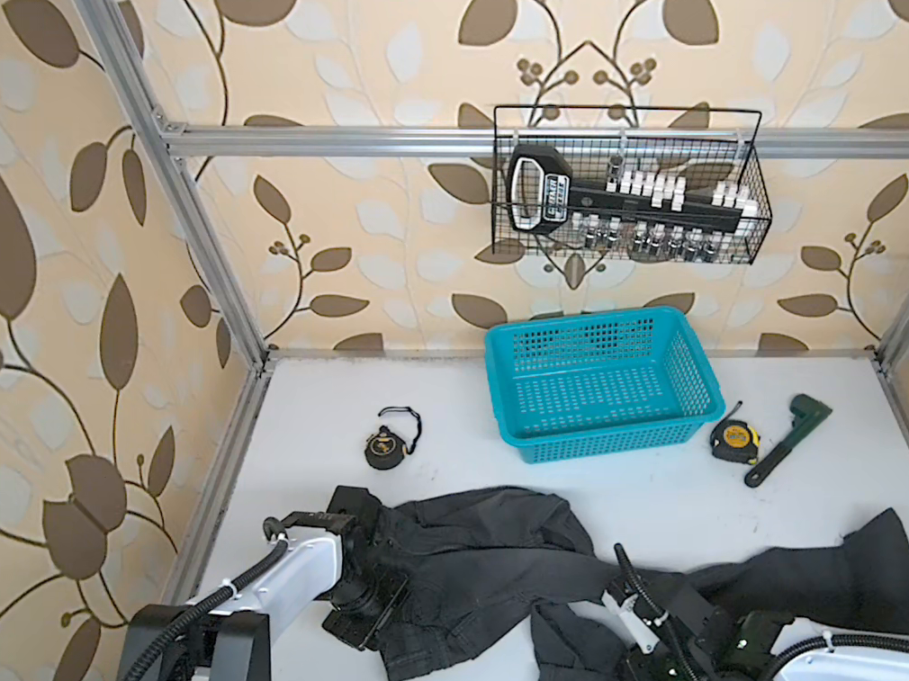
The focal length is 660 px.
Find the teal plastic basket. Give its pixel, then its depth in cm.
(603, 383), 119.2 cm
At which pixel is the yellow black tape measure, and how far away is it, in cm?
(734, 440), 106.9 cm
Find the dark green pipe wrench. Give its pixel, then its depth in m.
(808, 413), 1.125 m
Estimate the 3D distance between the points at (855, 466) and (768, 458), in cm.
14.0
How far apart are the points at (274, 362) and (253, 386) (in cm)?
6.2
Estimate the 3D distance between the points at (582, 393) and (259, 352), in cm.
61.3
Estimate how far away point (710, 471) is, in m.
1.083
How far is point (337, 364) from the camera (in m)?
1.229
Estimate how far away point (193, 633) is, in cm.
48.3
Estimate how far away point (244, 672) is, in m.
0.446
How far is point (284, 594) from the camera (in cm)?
55.5
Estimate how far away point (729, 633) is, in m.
0.686
